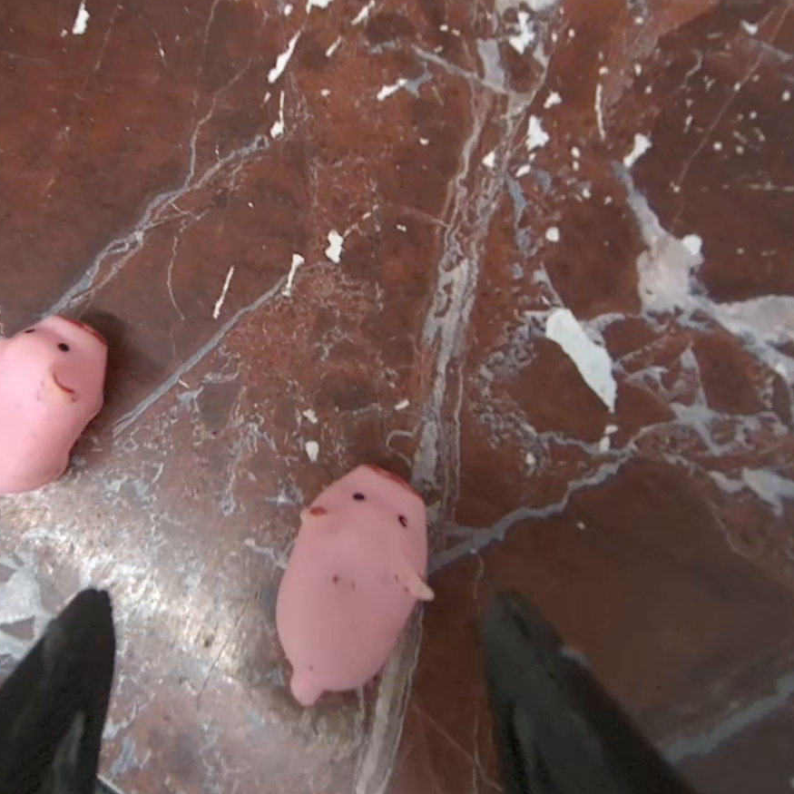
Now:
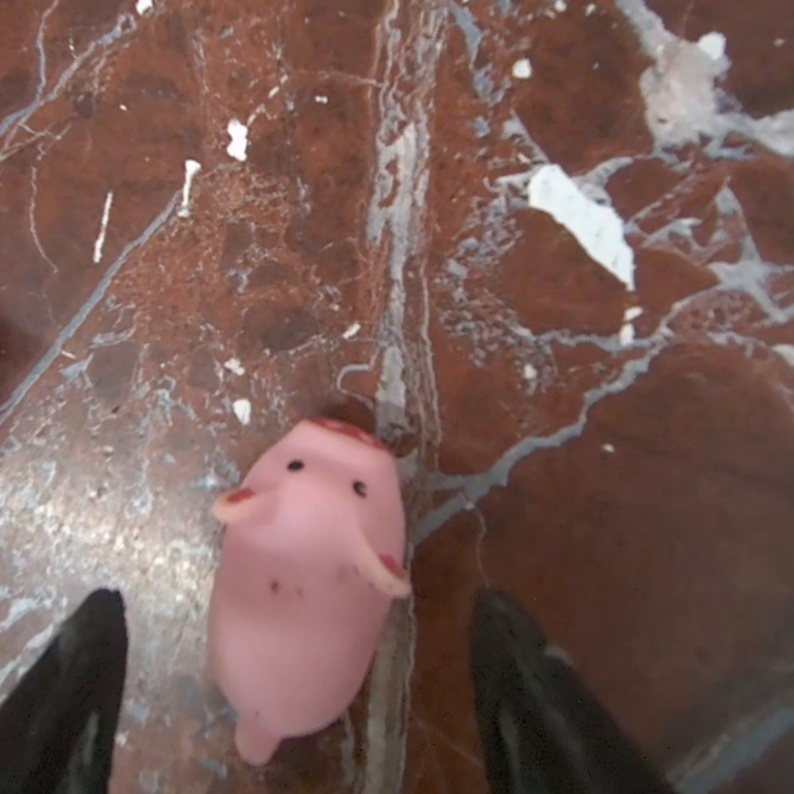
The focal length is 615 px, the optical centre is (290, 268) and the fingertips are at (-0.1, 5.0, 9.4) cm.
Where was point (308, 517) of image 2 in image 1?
[365, 534]
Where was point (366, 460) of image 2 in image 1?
[407, 501]
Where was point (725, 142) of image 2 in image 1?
[692, 316]
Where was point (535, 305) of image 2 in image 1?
[540, 410]
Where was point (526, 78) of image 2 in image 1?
[555, 242]
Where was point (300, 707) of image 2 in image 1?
[343, 668]
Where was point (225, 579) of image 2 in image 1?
[295, 570]
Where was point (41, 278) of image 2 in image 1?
[170, 322]
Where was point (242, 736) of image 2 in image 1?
[296, 683]
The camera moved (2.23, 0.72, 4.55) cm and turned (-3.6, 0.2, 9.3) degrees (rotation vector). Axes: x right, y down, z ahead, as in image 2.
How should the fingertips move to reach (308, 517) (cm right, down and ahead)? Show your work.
Match in image 1: (365, 534)
Lens distortion: small
With the camera's turn undone = (365, 534) rotated by (3.6, -0.2, -9.3) degrees = (399, 474)
Parallax in x = 399 − 308 = 91 px
Pixels from centre = 399 − 290 = 109 px
Depth = (focal length × move right − pixels from centre × move ahead) / parallax = (615 × 2.23 − 109 × 4.55) / 91 = (1371.45 − 495.95) / 91 = 875.5 / 91 = 9.6 cm
Right of the camera ≈ 0.3 cm
Down from the camera ≈ 3.6 cm
From the fingertips = (right, down, depth) − fingertips = (0.3, 3.6, 9.6) − (-0.1, 5.0, 9.4) = (0.4, -1.4, 0.2) cm
Between the fingers? maybe
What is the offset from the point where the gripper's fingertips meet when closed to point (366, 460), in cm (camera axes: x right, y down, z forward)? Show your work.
Match in image 1: (407, 501)
Lens distortion: small
With the camera's turn undone = (407, 501) rotated by (3.6, -0.2, -9.3) degrees = (435, 437)
Parallax in x = 435 − 366 = 69 px
Pixels from centre = 435 − 290 = 145 px
Depth = (focal length × move right − pixels from centre × move ahead) / parallax = (615 × 2.23 − 145 × 4.55) / 69 = (1371.45 − 659.75) / 69 = 711.7 / 69 = 10.3 cm
Right of the camera ≈ 1.3 cm
Down from the camera ≈ 3.0 cm
From the fingertips = (right, down, depth) − fingertips = (1.3, 3.0, 10.3) − (-0.1, 5.0, 9.4) = (1.4, -2.0, 0.9) cm
Between the fingers? no
